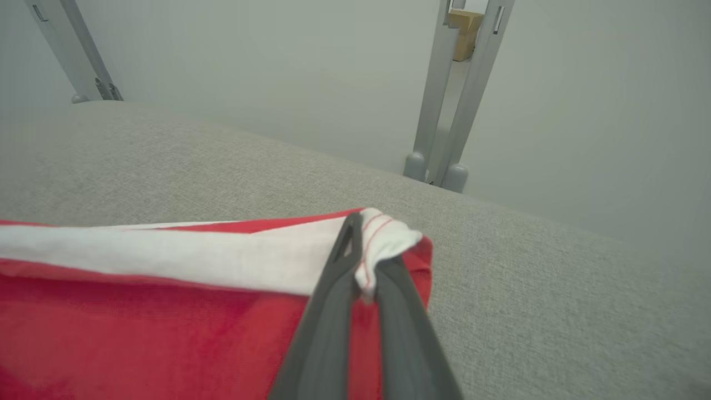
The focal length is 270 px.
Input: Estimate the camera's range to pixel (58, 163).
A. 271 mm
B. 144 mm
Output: A
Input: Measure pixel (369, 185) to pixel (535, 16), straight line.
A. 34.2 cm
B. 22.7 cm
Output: A
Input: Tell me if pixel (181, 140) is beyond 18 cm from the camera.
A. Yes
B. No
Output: A
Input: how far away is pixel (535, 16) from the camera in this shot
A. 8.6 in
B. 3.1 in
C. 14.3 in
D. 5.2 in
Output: C
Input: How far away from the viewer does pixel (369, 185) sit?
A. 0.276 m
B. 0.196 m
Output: A
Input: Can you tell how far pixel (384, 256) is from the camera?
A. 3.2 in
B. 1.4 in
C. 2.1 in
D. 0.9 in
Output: A
